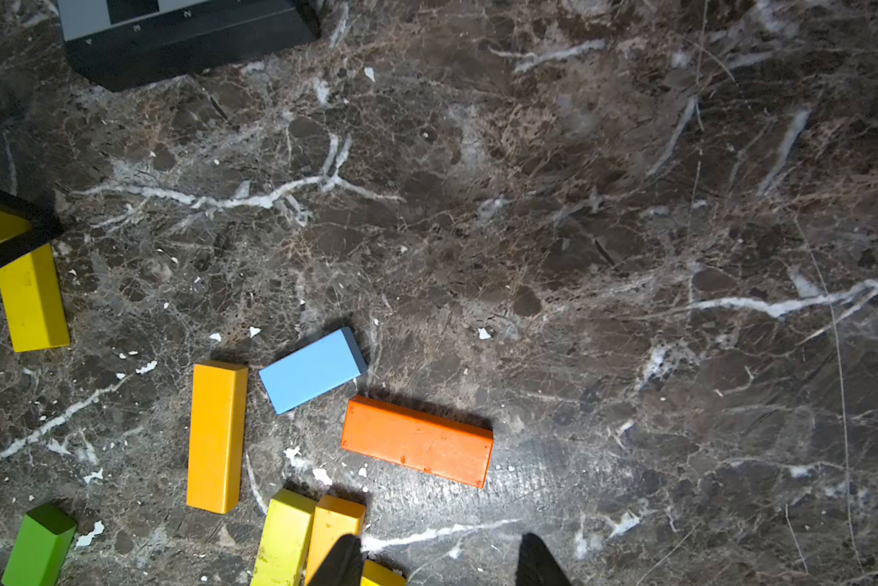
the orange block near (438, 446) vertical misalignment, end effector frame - Down: 6.2 cm.
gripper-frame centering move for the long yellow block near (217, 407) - Left: 13.8 cm, down: 5.4 cm.
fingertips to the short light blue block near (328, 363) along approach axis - 12.6 cm.
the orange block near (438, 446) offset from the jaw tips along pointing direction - 10.3 cm.
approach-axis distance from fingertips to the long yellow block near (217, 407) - 12.6 cm.
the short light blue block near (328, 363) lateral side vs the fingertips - Left.
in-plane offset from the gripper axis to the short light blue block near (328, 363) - Left: 6.5 cm, down: 2.4 cm.
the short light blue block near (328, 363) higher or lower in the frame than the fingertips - Higher.
